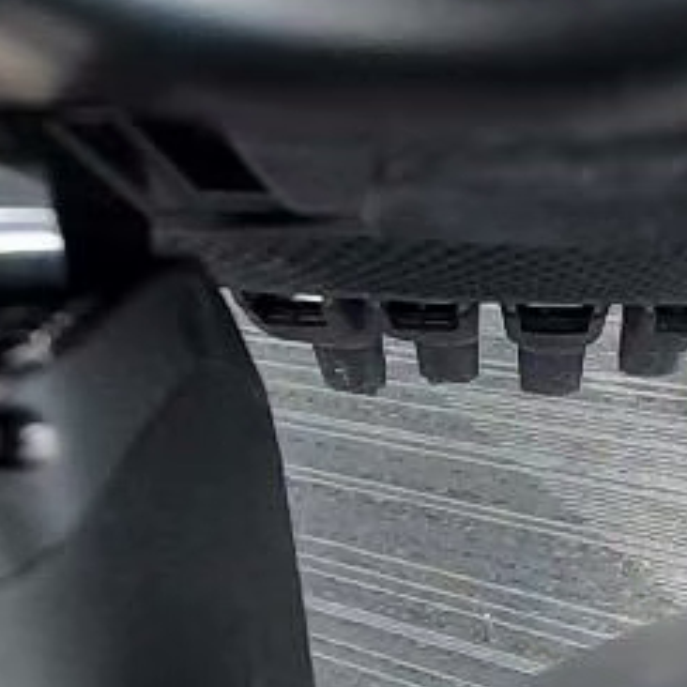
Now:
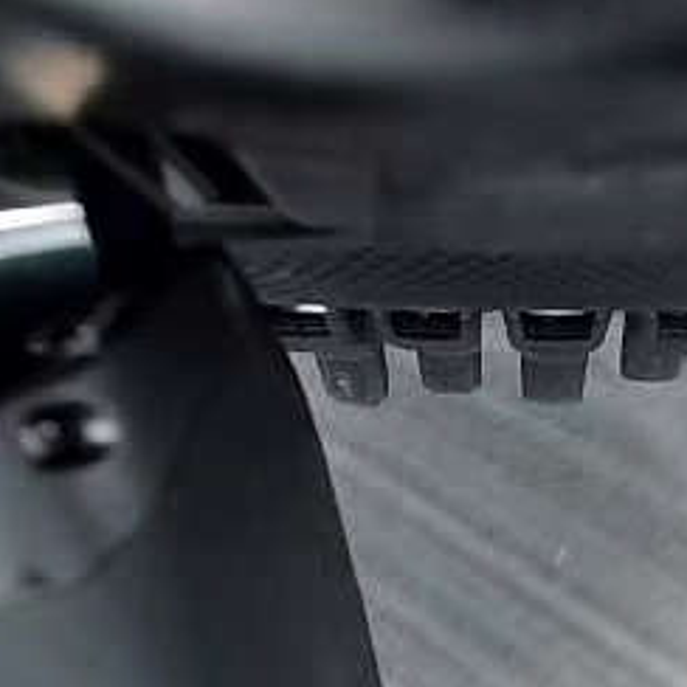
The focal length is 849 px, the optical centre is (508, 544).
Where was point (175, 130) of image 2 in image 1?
on the gripper
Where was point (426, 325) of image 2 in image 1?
on the gripper
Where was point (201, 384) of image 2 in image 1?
on the gripper
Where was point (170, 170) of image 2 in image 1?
on the gripper
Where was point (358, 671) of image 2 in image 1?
on the gripper
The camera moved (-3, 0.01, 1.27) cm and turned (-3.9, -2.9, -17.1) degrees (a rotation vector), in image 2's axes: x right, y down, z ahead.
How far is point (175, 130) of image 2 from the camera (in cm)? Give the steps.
In image 1: it moves with the camera, so can't triangulate
Depth ≈ 5.2 cm
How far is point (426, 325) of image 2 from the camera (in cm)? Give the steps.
In image 1: it moves with the camera, so can't triangulate
Depth ≈ 11.0 cm
